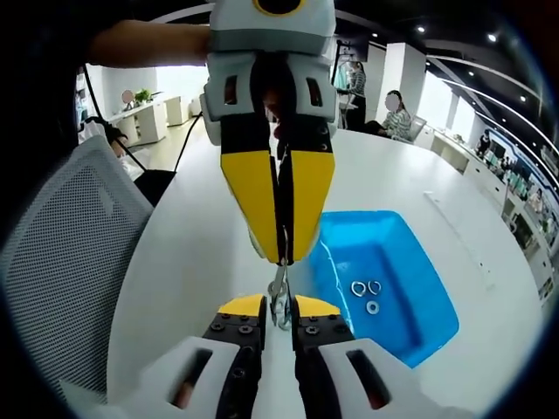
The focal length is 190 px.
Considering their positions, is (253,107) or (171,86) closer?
(253,107)

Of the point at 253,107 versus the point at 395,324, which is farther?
the point at 395,324

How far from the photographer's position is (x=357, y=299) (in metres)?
0.165

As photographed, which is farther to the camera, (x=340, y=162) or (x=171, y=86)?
(x=171, y=86)

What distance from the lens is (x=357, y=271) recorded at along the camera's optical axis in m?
0.192

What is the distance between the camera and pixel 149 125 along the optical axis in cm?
227.2

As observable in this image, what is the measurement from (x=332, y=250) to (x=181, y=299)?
6.97 inches

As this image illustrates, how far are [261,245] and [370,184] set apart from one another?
347mm

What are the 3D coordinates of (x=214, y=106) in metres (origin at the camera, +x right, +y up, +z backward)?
(-0.033, 0.053, -0.076)

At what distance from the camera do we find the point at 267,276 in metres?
0.185

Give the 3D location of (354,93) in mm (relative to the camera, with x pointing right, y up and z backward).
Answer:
(769, 1254, -1526)

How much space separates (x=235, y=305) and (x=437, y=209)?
44.7 centimetres

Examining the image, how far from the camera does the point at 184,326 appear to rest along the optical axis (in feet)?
0.432

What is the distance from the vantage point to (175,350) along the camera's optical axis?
0.146 ft

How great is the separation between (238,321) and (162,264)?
15.6cm

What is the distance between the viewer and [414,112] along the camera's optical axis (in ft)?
9.615

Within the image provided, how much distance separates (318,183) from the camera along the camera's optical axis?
0.251ft
